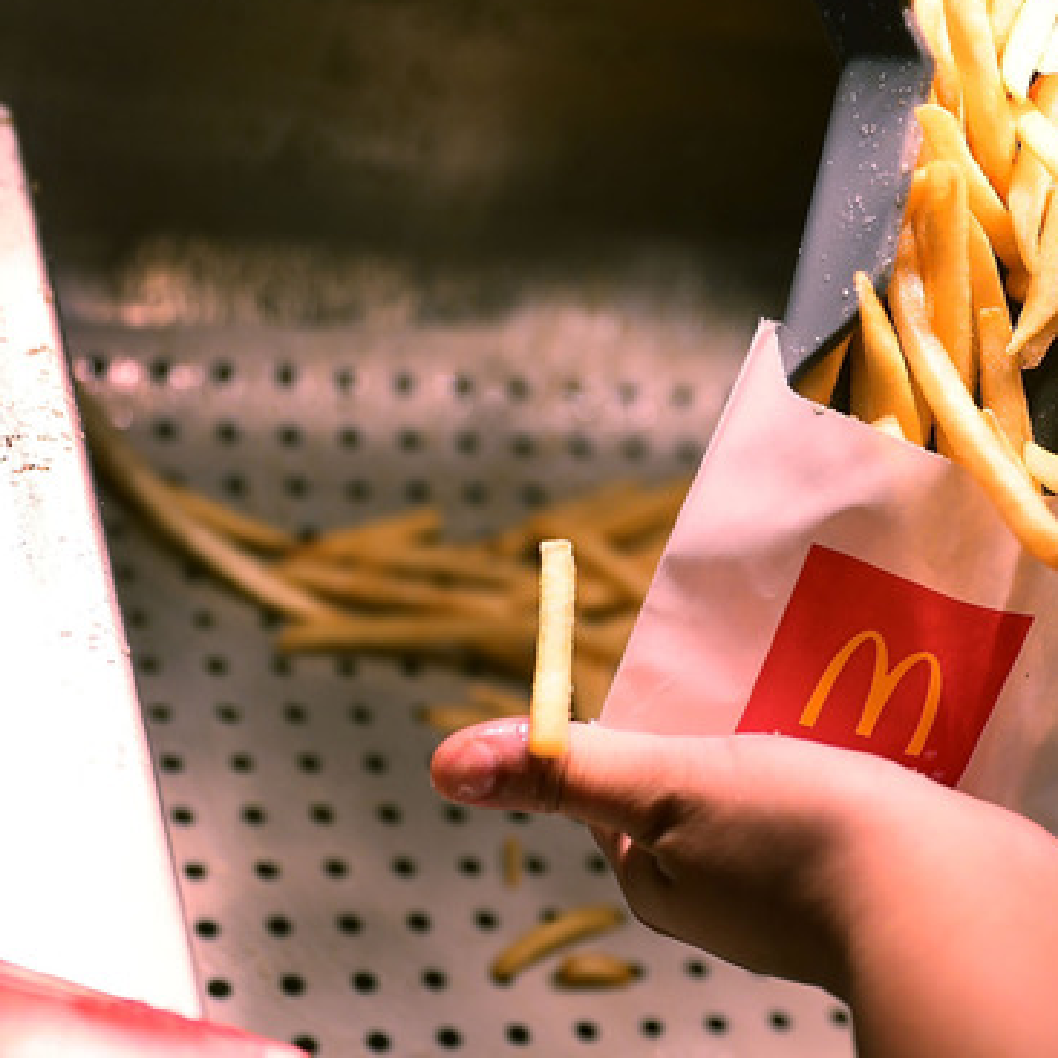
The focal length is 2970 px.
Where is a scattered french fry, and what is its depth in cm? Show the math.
Location: (188, 523)
Endpoints: (79, 402), (318, 618)
Apparent size = √((318 - 79)² + (618 - 402)²) = 322 px
Physical size ≈ 8.5 cm
Distance from the camera = focal length × physical size / apparent size = 2970 × 8.5 / 322 = 78.4 cm
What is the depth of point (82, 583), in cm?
55.6
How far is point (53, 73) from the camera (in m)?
0.79
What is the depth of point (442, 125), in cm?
84.1
